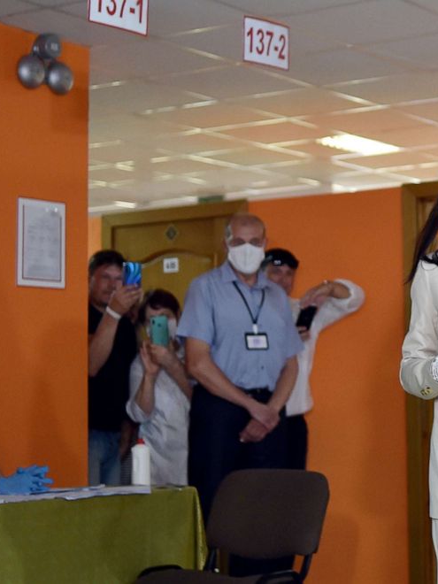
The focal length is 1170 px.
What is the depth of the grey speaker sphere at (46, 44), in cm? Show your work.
Opposite edges: (32, 46), (61, 46)
True size ≈ 14.5 cm
Apparent size = 61 − 32 = 29 px
Depth = focal length × true size / apparent size = 1170 × 14.5 / 29 = 585.0 cm
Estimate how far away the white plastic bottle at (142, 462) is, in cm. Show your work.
Opposite edges: (141, 438), (140, 486)
True size ≈ 18.2 cm
Apparent size = √((141 − 140)² + (486 − 438)²) = 48 px
Depth = focal length × true size / apparent size = 1170 × 18.2 / 48 = 443.6 cm
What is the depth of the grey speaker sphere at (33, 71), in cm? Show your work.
Opposite edges: (31, 53), (31, 89)
True size ≈ 17.9 cm
Apparent size = 89 − 53 = 36 px
Depth = focal length × true size / apparent size = 1170 × 17.9 / 36 = 581.8 cm
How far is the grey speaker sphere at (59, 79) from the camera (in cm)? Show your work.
Opposite edges: (59, 61), (59, 94)
True size ≈ 16.9 cm
Apparent size = 94 − 61 = 33 px
Depth = focal length × true size / apparent size = 1170 × 16.9 / 33 = 599.2 cm
